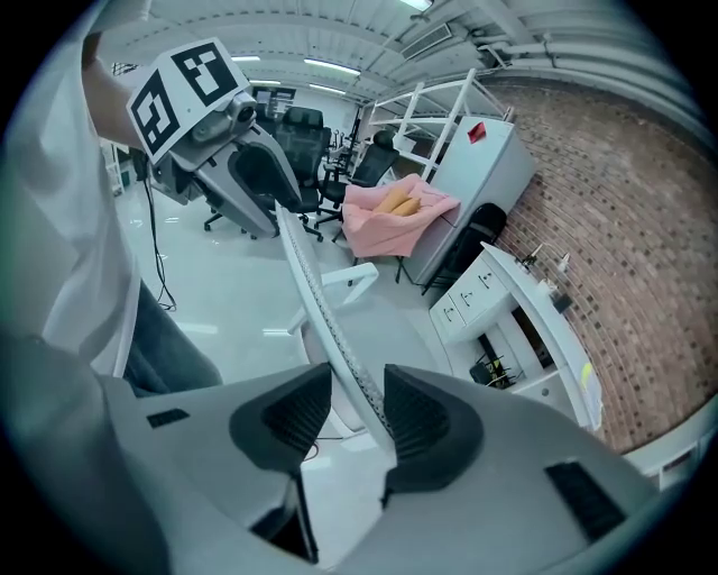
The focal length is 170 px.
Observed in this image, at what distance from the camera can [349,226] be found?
1.292 meters

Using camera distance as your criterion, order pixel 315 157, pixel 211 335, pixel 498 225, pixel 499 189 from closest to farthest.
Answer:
pixel 211 335 < pixel 499 189 < pixel 498 225 < pixel 315 157

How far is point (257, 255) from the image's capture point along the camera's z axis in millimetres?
1311

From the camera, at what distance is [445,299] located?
126.7 centimetres

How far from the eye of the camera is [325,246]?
5.440ft

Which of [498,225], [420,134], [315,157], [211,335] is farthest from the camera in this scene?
[420,134]

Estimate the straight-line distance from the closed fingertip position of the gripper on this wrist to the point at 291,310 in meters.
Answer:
1.085

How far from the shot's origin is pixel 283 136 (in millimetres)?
1131

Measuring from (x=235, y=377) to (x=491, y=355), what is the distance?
1.932 meters

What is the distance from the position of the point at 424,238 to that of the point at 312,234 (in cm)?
112.8

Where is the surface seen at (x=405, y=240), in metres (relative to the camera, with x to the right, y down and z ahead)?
(0.361, -0.324, 1.268)

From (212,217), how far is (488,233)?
2.586 meters

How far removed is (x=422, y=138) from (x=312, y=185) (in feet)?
6.648

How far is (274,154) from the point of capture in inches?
6.04

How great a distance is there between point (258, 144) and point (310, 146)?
1568 mm

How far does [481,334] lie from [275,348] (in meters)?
1.694

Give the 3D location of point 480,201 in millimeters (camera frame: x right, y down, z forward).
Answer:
(898, -598, 1024)

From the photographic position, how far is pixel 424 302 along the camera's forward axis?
60.19 inches

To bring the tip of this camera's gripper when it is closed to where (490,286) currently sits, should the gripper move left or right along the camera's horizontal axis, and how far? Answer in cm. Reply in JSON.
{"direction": "right", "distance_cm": 84.2}

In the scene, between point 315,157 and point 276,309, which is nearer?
point 276,309

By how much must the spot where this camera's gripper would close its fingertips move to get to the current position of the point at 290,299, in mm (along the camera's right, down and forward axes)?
(-477, 64, 1031)

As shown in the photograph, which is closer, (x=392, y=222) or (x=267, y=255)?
(x=392, y=222)

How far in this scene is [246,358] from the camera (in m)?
0.800

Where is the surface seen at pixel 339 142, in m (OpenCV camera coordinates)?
(-0.640, -4.598, 4.597)

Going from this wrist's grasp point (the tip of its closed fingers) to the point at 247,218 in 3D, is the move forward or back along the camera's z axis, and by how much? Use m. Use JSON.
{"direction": "forward", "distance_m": 0.025}

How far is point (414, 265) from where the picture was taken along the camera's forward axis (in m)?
1.595

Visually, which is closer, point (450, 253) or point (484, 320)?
point (484, 320)
